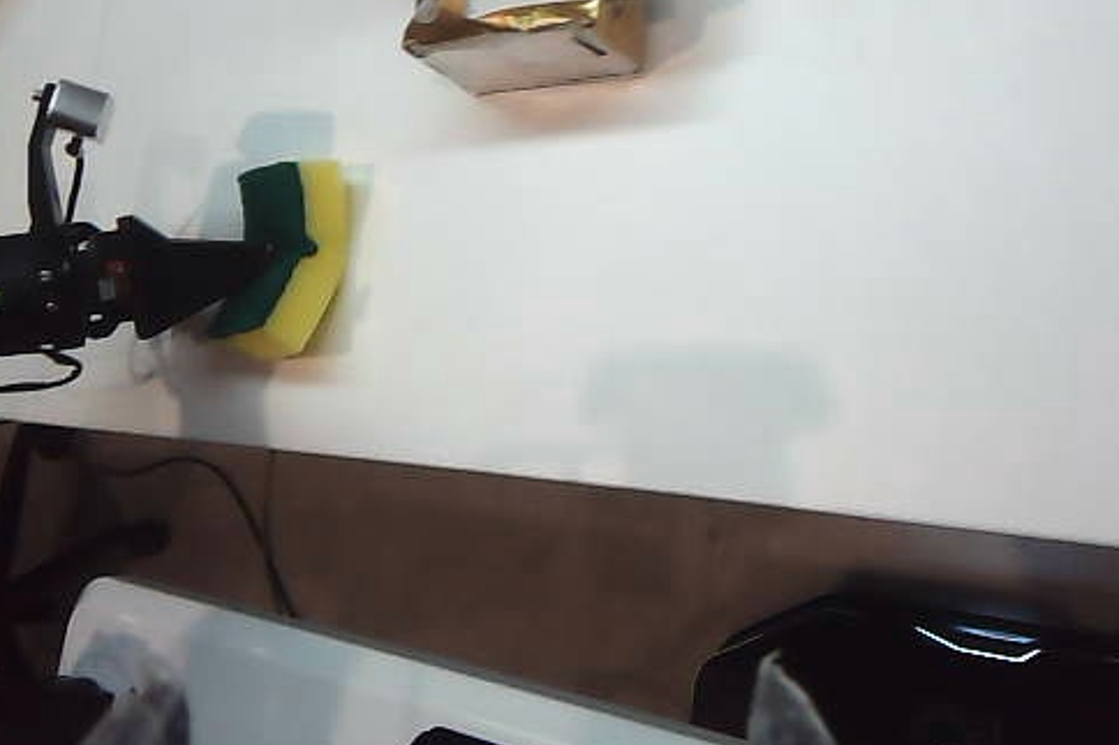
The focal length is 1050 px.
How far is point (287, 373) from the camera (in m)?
0.56
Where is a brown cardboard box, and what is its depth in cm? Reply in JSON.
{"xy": [576, 40], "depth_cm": 42.8}
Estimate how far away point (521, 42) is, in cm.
43.9
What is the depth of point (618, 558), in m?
1.31
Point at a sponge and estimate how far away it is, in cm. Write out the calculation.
Location: (294, 202)
Edge pixels: (267, 357), (303, 163)
Size in pixels = √((303 − 267)² + (357 − 163)²) = 197 px
Physical size ≈ 10.3 cm
Depth = focal length × physical size / size in pixels = 1050 × 10.3 / 197 = 54.9 cm
